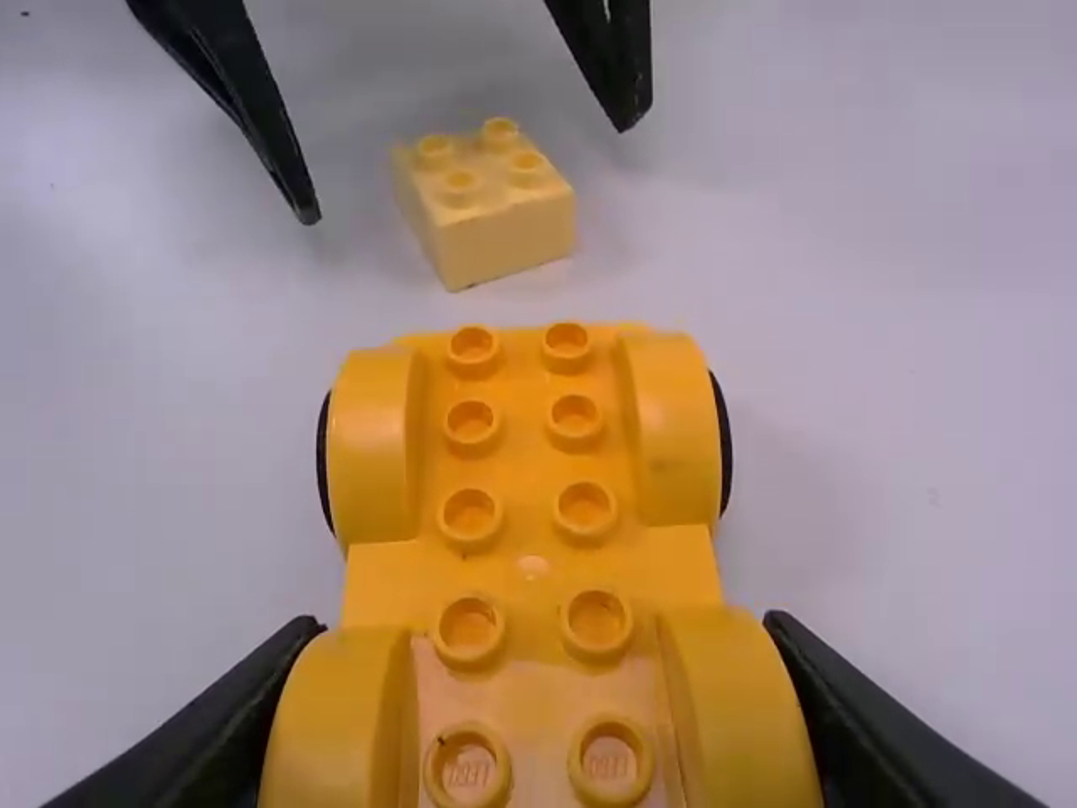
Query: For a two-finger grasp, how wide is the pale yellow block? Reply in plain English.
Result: My estimate is 37 millimeters.
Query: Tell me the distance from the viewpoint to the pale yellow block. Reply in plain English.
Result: That's 144 millimeters.
